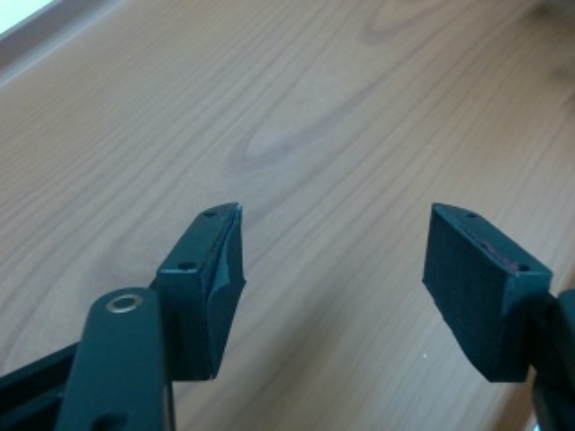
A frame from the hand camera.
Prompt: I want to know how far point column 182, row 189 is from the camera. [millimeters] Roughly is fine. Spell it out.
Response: One hundred sixty-six millimetres.

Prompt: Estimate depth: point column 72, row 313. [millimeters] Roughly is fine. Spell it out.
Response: One hundred forty-six millimetres.

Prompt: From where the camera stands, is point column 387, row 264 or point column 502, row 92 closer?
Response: Point column 387, row 264.

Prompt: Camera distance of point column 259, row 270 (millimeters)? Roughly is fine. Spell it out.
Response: One hundred fifty-four millimetres.

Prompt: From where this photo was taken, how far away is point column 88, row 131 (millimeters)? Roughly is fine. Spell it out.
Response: One hundred seventy-five millimetres.

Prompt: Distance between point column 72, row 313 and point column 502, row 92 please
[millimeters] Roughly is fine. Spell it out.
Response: Two hundred fifteen millimetres.

